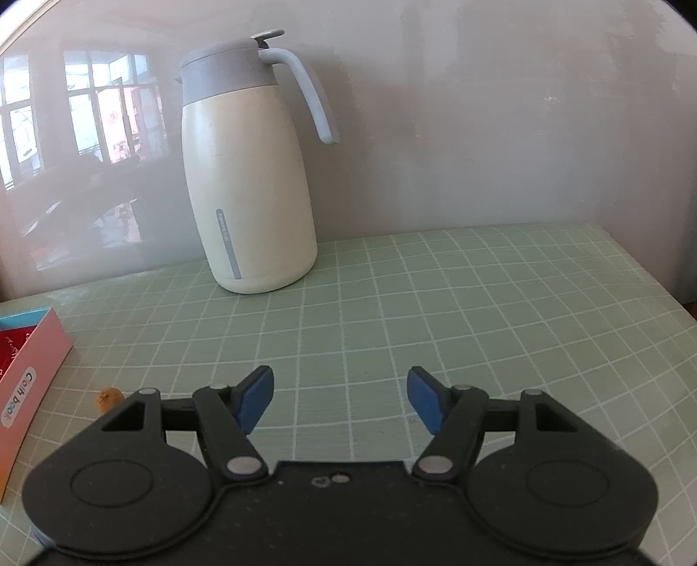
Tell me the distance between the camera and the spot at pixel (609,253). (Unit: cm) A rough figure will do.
34 centimeters.
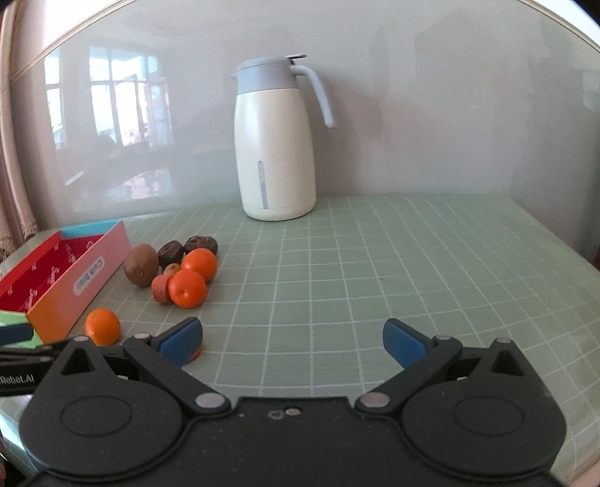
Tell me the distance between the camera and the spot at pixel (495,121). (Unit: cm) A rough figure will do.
44 centimeters.
